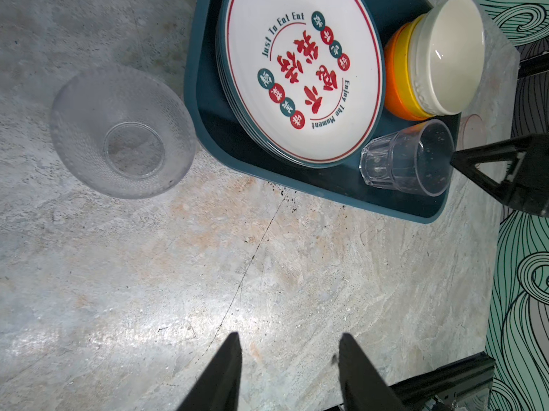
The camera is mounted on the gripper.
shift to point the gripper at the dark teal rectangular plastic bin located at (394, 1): right 0.131 m, then up 0.162 m
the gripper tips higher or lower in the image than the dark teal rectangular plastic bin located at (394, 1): lower
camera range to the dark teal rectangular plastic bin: 0.294 m
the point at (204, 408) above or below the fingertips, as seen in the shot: below
